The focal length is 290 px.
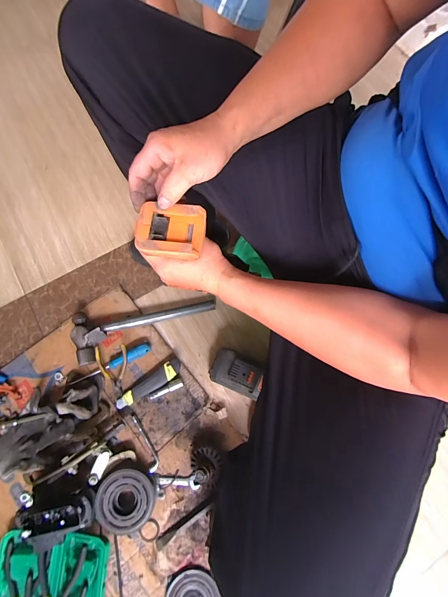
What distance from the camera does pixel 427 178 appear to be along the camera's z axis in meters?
0.255

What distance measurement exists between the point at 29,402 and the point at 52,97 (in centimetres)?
85.6

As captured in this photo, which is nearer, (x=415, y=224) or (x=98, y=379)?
(x=415, y=224)

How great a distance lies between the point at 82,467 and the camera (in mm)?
596

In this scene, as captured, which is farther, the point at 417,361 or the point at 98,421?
the point at 98,421

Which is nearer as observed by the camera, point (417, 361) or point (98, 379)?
point (417, 361)

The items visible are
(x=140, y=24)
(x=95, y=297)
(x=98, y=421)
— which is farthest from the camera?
(x=95, y=297)

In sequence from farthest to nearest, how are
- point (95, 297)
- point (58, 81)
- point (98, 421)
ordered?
point (58, 81)
point (95, 297)
point (98, 421)

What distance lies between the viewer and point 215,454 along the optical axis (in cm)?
57.8

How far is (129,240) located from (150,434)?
476mm

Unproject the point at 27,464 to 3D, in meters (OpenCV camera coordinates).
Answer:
(-0.404, 0.342, 0.598)

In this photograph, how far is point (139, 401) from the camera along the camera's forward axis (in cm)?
64.6

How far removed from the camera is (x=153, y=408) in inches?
25.41

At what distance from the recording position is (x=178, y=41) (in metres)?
0.357

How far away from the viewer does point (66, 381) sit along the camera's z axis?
2.129 ft

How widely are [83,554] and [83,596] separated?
8.2cm

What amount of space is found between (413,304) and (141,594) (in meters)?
0.725

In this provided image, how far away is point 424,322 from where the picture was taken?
0.275 metres

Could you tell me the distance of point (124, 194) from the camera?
0.798m

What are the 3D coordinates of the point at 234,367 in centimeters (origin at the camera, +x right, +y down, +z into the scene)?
(2.2, 14.4, 60.5)

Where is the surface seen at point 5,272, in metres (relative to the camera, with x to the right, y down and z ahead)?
(-0.557, -0.066, 0.741)

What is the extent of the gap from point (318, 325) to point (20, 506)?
71.2 centimetres

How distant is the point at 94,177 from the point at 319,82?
69.0 centimetres
